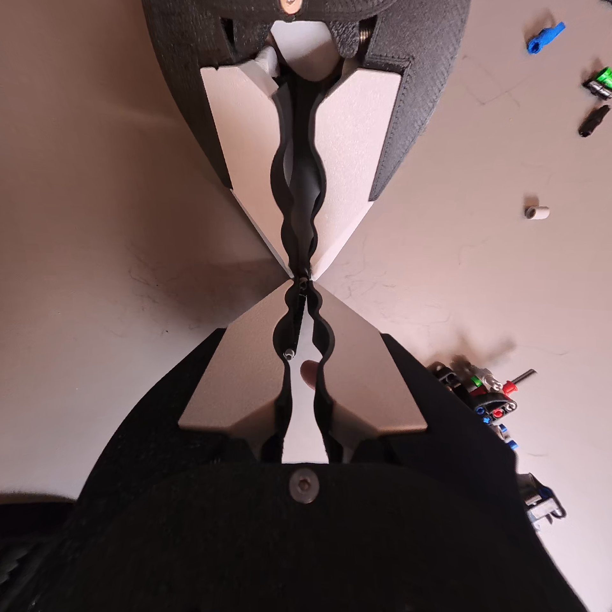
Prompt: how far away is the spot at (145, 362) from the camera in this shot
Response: 17.8 centimeters, roughly.

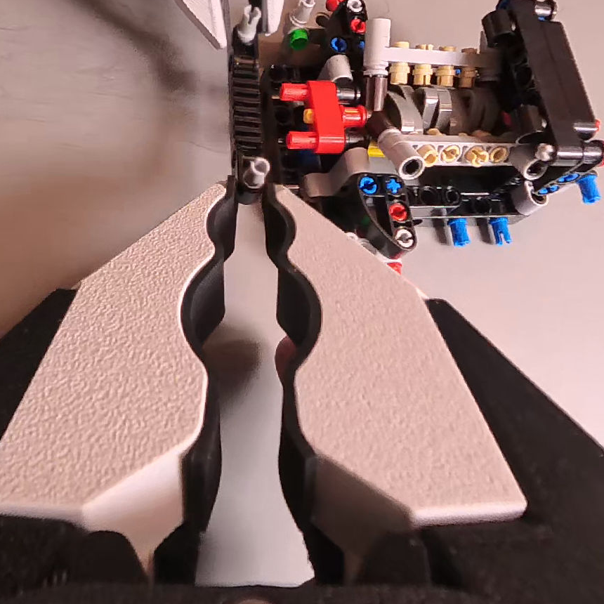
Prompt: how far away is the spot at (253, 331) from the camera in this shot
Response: 16.6 centimeters, roughly.

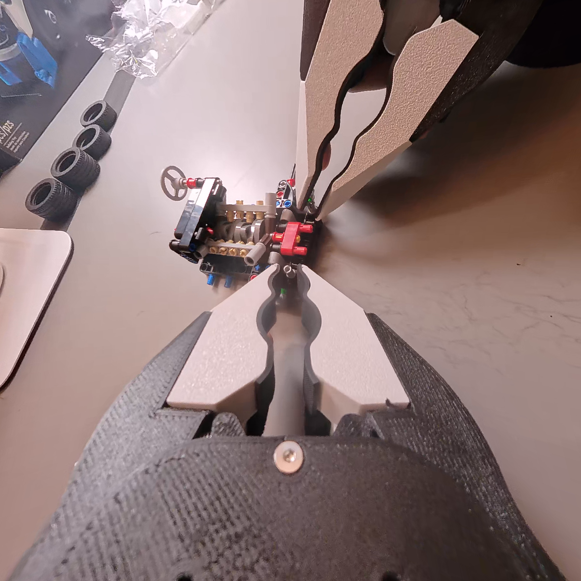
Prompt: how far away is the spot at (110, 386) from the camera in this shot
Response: 18.9 centimeters, roughly.

